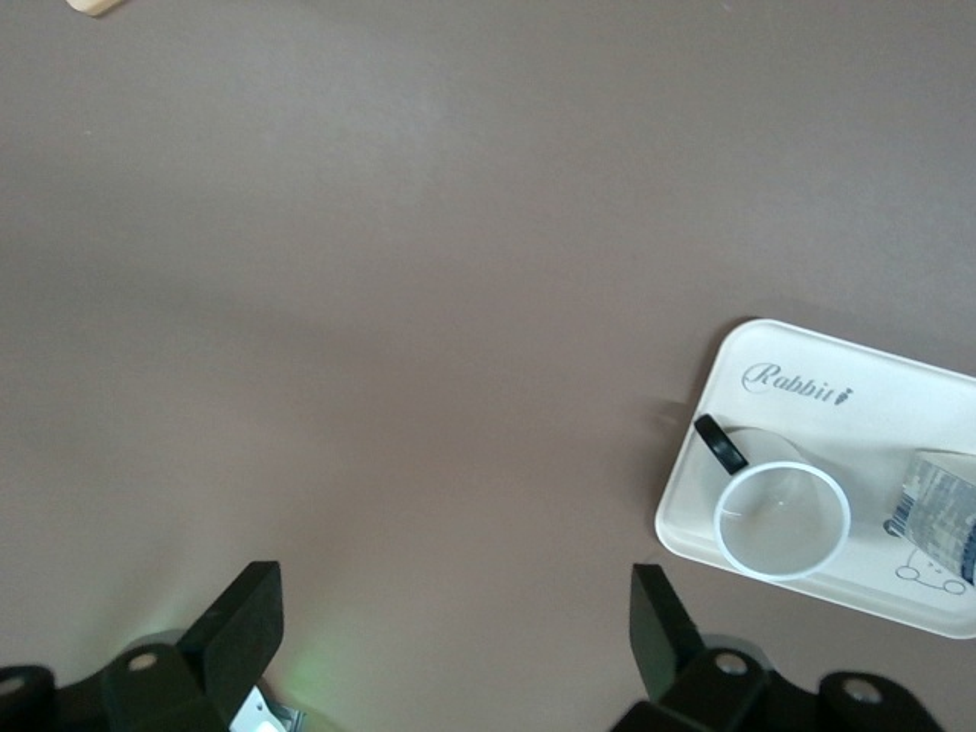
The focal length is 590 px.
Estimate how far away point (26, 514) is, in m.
0.613
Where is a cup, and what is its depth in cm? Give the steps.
Pixel: (781, 519)
Edge pixels: (766, 432), (792, 579)
Span in pixels = √((792 − 766)² + (579 − 432)²) = 149 px
Physical span ≈ 11.3 cm
Depth = focal length × physical span / span in pixels = 590 × 11.3 / 149 = 44.7 cm
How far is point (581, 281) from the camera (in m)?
0.489
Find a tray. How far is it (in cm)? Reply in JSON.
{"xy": [856, 404], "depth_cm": 48.4}
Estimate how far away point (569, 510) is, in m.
0.539
